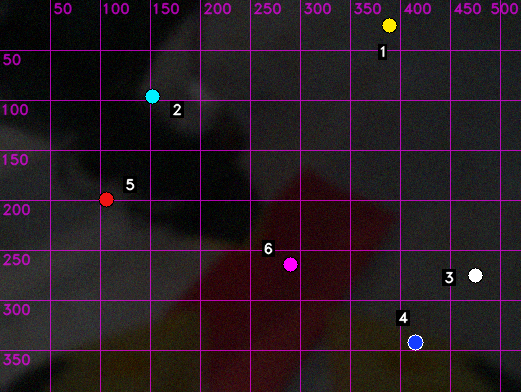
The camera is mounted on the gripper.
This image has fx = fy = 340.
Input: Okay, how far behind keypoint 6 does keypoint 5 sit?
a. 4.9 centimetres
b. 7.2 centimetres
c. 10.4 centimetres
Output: b
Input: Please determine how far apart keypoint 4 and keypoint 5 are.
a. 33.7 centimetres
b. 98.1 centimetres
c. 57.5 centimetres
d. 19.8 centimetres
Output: a
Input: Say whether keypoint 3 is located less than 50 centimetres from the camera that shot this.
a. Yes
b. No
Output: a
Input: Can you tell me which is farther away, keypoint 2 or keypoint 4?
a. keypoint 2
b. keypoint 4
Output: a
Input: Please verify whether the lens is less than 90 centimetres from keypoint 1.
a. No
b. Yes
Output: b
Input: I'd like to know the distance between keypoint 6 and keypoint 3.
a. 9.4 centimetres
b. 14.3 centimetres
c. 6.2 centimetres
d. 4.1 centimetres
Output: b
